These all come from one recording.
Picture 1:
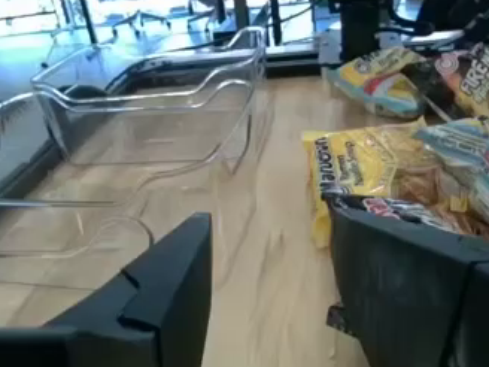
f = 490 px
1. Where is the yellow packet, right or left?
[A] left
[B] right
B
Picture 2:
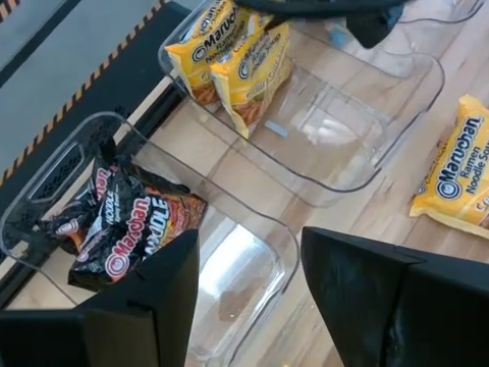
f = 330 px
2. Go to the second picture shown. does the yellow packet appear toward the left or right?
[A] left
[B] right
B
